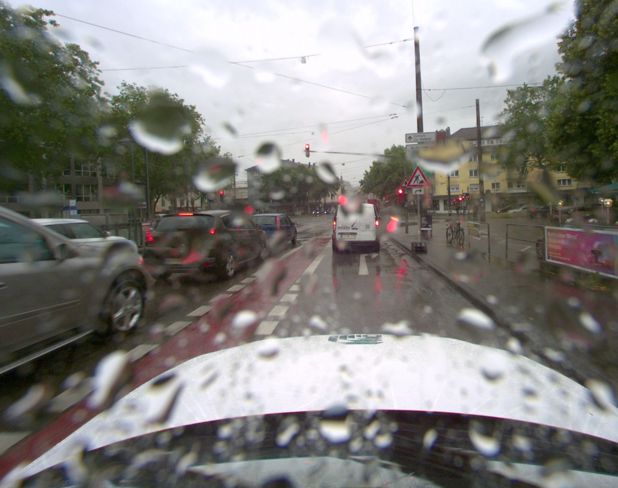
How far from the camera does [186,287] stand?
23.9 ft

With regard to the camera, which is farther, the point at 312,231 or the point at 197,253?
the point at 312,231

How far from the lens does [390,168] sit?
1857cm

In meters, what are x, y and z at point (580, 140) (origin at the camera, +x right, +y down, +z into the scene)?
(17.69, -6.54, 18.76)

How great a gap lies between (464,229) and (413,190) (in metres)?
3.69

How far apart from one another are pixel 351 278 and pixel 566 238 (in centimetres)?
656

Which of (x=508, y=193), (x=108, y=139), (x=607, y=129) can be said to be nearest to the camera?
(x=607, y=129)

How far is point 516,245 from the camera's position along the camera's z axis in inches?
575

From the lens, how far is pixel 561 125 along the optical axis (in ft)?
63.9

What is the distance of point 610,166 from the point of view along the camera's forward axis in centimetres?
1840

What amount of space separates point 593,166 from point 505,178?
40939mm

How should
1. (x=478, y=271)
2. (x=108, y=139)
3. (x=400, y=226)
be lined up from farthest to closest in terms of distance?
(x=108, y=139), (x=400, y=226), (x=478, y=271)

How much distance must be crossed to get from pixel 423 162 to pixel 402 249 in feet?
29.2

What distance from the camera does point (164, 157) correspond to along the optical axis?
4996 centimetres

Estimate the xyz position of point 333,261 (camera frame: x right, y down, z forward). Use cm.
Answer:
(90, 57, 1148)

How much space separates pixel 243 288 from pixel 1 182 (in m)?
46.4

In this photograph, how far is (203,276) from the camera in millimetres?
7390

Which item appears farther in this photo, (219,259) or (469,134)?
(469,134)

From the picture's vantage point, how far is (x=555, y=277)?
6534 mm

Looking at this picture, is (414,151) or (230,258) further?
(414,151)

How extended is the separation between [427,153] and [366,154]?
3530 mm

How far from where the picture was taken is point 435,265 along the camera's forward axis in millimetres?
8136

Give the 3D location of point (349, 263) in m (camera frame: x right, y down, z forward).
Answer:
(1.46, 0.66, 11.37)
